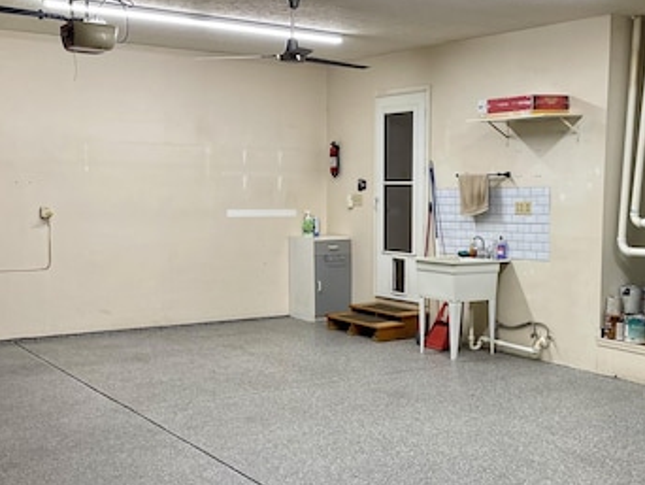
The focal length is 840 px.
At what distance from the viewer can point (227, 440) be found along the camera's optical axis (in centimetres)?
475

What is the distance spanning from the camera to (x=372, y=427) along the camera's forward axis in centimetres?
490

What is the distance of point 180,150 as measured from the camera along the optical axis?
28.4 feet

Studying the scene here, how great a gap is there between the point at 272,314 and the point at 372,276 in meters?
1.18

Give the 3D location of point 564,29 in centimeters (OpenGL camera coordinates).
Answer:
(193, 170, -653)

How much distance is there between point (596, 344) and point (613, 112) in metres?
1.79

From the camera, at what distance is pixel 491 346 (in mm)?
7059

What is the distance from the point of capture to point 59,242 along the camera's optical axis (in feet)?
26.4

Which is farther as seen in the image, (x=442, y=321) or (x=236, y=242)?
(x=236, y=242)

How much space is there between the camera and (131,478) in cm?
418

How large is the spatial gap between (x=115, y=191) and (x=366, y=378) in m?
3.45

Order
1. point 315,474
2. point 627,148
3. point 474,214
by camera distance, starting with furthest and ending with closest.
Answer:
point 474,214 → point 627,148 → point 315,474

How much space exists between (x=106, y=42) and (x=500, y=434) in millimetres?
3316

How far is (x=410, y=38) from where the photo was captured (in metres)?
7.57

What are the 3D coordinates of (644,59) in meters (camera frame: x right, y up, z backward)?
(2.49, 1.42, -6.29)

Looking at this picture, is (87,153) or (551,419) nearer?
(551,419)

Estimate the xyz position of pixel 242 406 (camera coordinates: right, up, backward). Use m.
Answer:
(-0.51, -1.06, -5.48)

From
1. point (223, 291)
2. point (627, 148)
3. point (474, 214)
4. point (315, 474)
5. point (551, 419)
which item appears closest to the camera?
point (315, 474)

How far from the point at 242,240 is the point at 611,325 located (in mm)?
4191

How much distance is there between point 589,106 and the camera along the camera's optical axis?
20.8ft

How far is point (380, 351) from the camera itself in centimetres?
724

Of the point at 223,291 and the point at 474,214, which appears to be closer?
the point at 474,214

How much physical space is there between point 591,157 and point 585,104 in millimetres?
415
